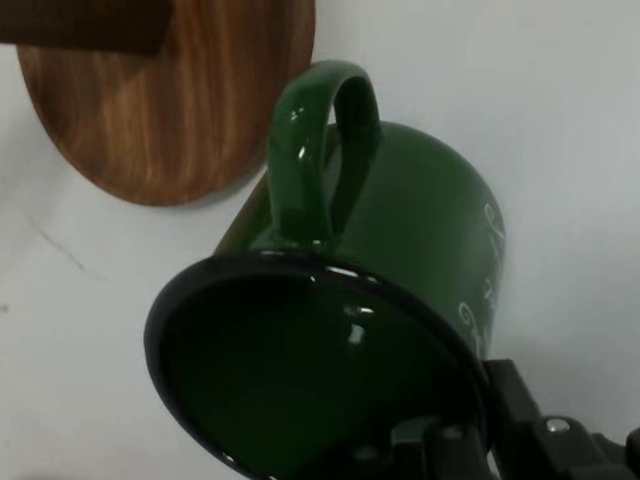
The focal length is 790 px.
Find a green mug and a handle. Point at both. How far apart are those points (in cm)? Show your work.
Green mug: pixel (343, 261), depth: about 16.0 cm
Handle: pixel (302, 224), depth: about 16.2 cm
Offset across the image: about 1.1 cm
Depth offset = 16.2 - 16.0 = 0.2 cm
Straight-line distance = sqrt(offset across the image^2 + depth offset^2) = sqrt(1.1^2 + 0.2^2) = 1.1 cm
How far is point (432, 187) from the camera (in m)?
0.201
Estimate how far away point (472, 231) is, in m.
0.205
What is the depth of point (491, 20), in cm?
25.8
